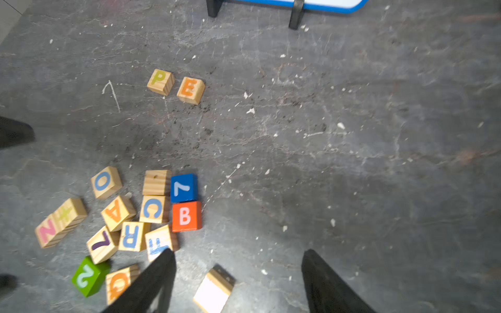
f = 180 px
the wooden block at column 190, row 92 span across ... 1.3 inches
the wooden block at column 190, row 92 depth estimate ... 9.6 inches
